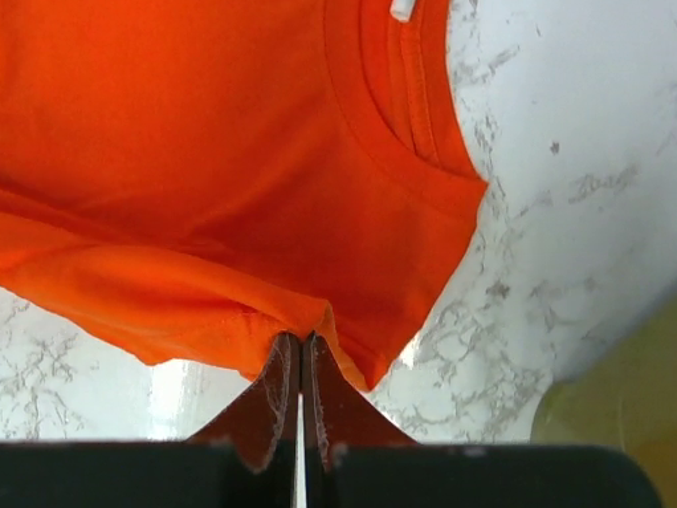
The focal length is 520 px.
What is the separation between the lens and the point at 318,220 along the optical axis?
289 millimetres

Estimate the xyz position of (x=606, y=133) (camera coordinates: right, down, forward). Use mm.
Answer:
(145, -65, 290)

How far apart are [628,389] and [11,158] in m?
0.344

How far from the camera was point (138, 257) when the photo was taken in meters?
0.246

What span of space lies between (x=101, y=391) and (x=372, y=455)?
315mm

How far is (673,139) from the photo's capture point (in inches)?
11.41

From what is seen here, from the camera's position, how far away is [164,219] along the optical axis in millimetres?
288

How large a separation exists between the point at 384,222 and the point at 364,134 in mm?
49

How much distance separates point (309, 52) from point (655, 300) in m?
0.235

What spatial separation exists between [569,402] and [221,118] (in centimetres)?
24.0

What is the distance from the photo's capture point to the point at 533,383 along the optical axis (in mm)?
299

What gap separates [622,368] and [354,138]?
180mm

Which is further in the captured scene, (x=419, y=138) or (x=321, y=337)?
(x=419, y=138)

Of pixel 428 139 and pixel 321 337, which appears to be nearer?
pixel 321 337

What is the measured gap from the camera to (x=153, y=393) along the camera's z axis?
0.303 metres

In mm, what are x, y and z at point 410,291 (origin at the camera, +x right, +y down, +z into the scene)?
(39, 21, 289)

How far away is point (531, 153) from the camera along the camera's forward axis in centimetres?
29.1

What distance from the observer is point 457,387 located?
29.9 cm

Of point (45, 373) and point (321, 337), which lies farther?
point (45, 373)

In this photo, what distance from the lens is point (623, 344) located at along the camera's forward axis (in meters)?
0.286

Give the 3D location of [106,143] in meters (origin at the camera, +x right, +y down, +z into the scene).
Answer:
(-0.131, -0.062, 0.287)
